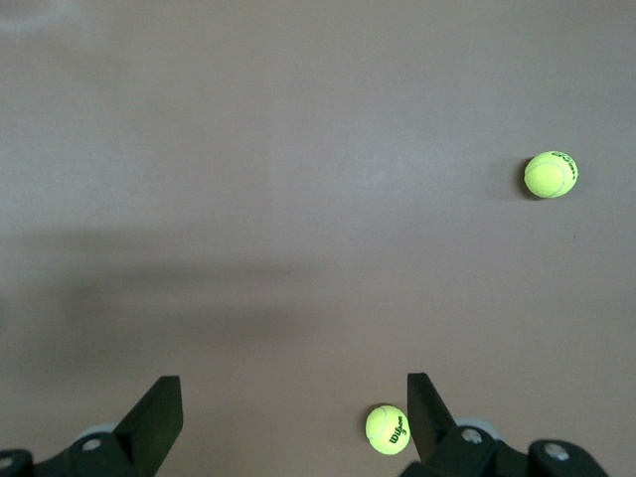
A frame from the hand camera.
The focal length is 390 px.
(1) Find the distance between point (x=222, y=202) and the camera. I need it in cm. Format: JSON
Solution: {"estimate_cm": 59.9}
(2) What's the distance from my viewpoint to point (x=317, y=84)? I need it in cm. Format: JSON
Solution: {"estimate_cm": 57.8}
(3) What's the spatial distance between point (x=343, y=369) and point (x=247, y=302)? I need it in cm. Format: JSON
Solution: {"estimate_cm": 18.7}
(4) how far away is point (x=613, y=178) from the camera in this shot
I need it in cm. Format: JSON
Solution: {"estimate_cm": 57.6}
